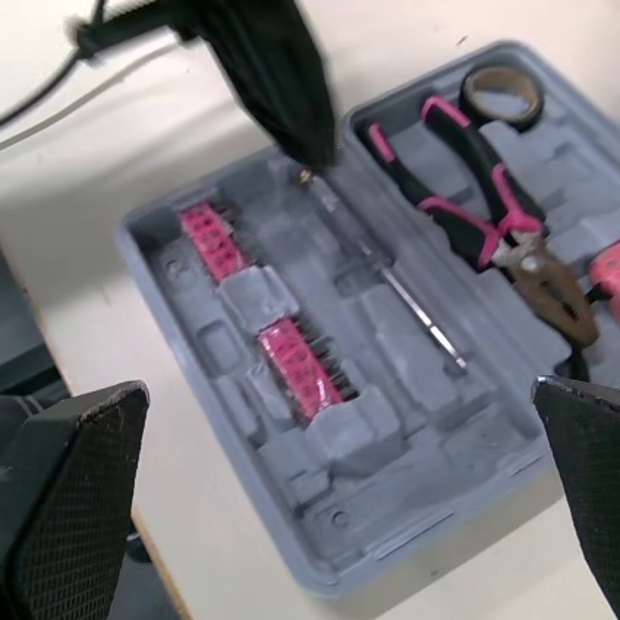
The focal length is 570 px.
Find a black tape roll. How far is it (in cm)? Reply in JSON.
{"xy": [506, 79], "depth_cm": 31.5}
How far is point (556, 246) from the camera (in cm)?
26.7
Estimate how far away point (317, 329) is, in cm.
26.0
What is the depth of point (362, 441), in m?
0.231
